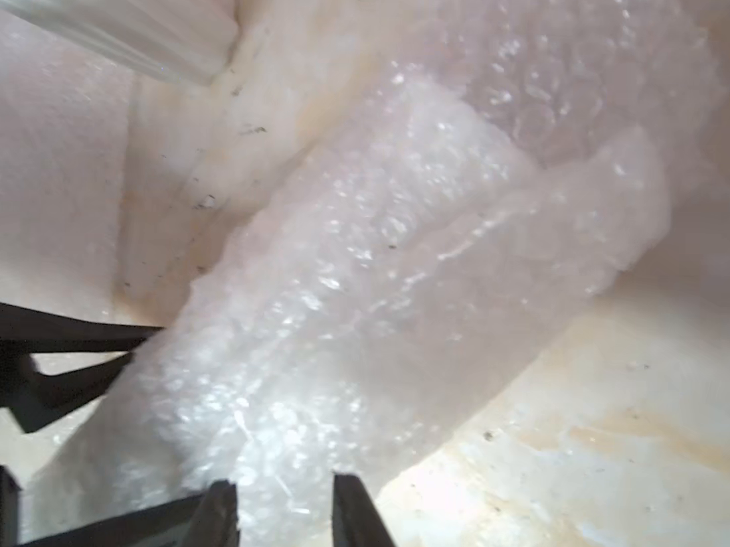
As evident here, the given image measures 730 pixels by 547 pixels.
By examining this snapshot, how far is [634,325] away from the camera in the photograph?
7.08 inches

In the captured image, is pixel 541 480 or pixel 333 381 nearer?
pixel 333 381

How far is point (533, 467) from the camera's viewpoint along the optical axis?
0.19 metres

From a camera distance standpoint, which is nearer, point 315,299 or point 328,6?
point 315,299

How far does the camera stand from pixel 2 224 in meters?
0.30

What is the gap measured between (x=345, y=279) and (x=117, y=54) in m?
0.15

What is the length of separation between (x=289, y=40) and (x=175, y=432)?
179 millimetres

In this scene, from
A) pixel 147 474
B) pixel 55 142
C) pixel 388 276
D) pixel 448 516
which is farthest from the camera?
pixel 55 142

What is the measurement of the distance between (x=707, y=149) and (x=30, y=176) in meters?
0.37

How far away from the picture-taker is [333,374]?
0.14m

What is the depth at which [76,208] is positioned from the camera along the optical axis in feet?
0.88

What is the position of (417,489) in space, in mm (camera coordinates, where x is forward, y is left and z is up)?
(205, -20, -88)

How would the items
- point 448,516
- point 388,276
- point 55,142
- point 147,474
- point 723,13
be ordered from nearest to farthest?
point 388,276, point 147,474, point 723,13, point 448,516, point 55,142

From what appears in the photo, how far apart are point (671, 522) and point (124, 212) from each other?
288mm

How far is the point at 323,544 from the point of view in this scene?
0.723ft

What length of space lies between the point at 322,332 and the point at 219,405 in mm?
43

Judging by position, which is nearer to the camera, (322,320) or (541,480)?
(322,320)

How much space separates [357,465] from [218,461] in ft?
0.15

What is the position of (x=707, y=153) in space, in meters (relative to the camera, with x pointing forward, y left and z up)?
(0.172, -0.110, 0.037)

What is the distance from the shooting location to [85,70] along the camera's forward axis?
0.26 m

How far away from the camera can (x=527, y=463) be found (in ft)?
0.63

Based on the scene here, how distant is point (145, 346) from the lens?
0.17 m

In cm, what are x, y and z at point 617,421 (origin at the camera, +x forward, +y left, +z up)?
(18.2, -8.7, -4.9)
